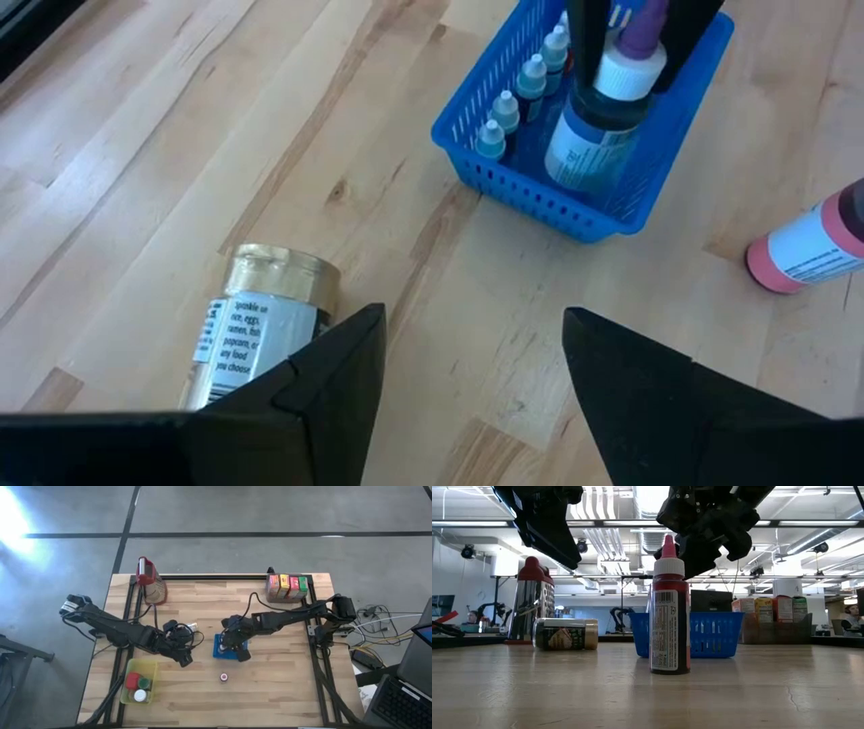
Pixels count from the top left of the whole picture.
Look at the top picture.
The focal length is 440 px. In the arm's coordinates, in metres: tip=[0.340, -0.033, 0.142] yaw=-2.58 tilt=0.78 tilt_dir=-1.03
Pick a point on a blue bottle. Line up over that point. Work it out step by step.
Blue bottle: at (582, 135)
Going straight down, the gripper lands at: (449, 389)
Gap right in the image ≈ 0.057 m
Gap up in the image ≈ 0.100 m
Image right, in the arm's axes = (cos(yaw), sin(yaw)) = (cos(-2.58), sin(-2.58)) = (-0.846, -0.533)
Image up, in the arm's axes = (-sin(yaw), cos(yaw)) = (0.533, -0.846)
Move = gap right * image right + gap up * image up = 0.057 * (-0.846, -0.533) + 0.100 * (0.533, -0.846) = (0.005, -0.115) m
New position = tip + move = (0.340, -0.033) + (0.005, -0.115) = (0.345, -0.148) m
Length of the move = sqrt(0.005^2 + (-0.115)^2) = 0.115 m
Lined up before the move (within 0.02 m)? 0.115 >= 0.02, so no
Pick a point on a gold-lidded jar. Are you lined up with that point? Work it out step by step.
Gold-lidded jar: at (263, 331)
Going straight down, the gripper lands at: (449, 389)
Gap right in the image ≈ -0.083 m
Gap up in the image ≈ 0.018 m
Image right, in the arm's axes = (cos(yaw), sin(yaw)) = (cos(-2.58), sin(-2.58)) = (-0.846, -0.533)
Image up, in the arm's axes = (-sin(yaw), cos(yaw)) = (0.533, -0.846)
Move = gap right * image right + gap up * image up = -0.083 * (-0.846, -0.533) + 0.018 * (0.533, -0.846) = (0.080, 0.029) m
New position = tip + move = (0.340, -0.033) + (0.080, 0.029) = (0.420, -0.004) m
Length of the move = sqrt(0.080^2 + 0.029^2) = 0.085 m
Lined up (within 0.02 m)? 0.085 >= 0.02, so no
